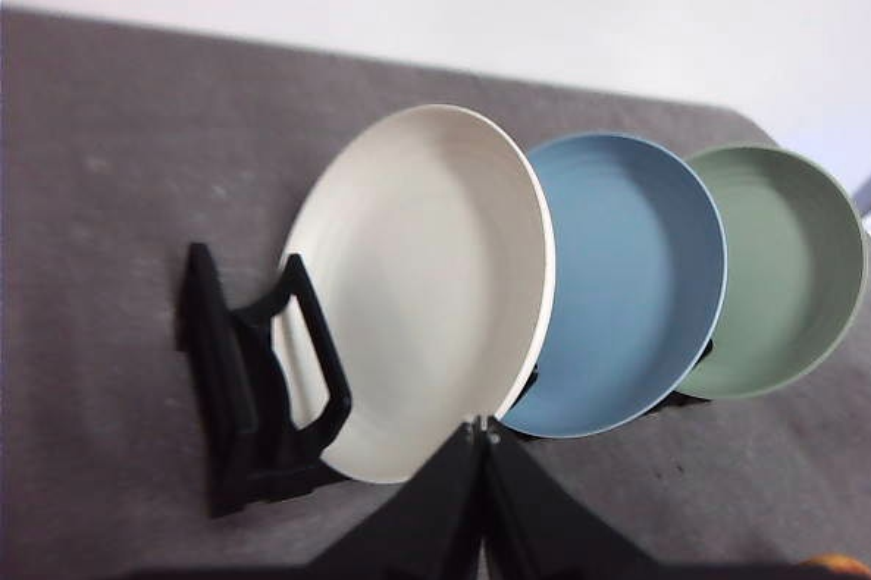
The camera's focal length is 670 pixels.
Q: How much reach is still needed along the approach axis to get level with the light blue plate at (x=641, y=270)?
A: 28.8 centimetres in the pointing direction.
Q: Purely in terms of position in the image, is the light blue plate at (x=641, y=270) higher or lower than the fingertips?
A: The light blue plate at (x=641, y=270) is higher in the image.
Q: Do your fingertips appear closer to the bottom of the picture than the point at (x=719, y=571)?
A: No.
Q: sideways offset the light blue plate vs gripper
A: Should be 10.1 centimetres to the right.
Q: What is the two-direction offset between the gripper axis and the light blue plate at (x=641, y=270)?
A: The gripper should go 10.1 centimetres to the right and 5.6 centimetres down.
